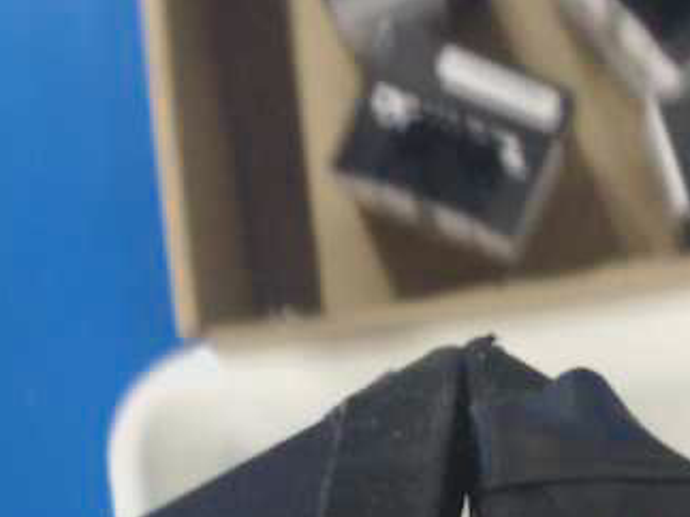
Prompt: How far away does the surface at (560, 409) sit from the point where this was shot (inches)? No need to be exact.
Response: about 5 inches

Prompt: Please tell me the depth of the surface at (223, 84) as seen from the camera. (in inches) No need to be exact.
Response: about 18 inches

Prompt: So which is further, the surface at (404, 406) or the surface at (406, 176)?
Response: the surface at (406, 176)

Prompt: Where along the depth axis is the surface at (449, 139), counting from the camera (inches)? No need to be exact.
Response: about 15 inches

Prompt: Is the camera closer to the surface at (280, 131) than to the surface at (208, 340)? Return a boolean.
Response: false

Prompt: In three-dimensional space, how far apart are the surface at (449, 139) and the surface at (404, 406) (inches)? No need to be exact.
Response: about 11 inches

